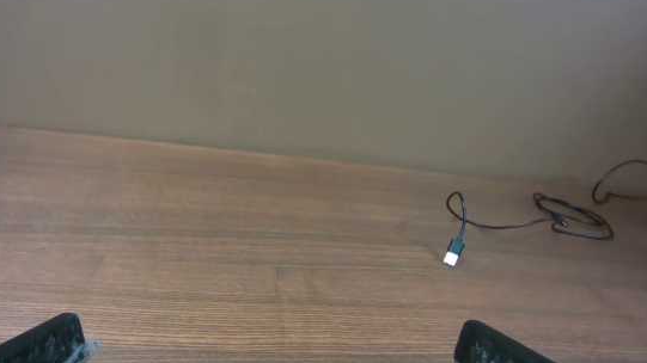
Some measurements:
Query: Side of the small plug at (457, 245) with respect to the end effector: left or right?
Result: Right
Query: how far ahead along the gripper direction is the small plug at (457, 245)
(in inches)
Result: 12 inches
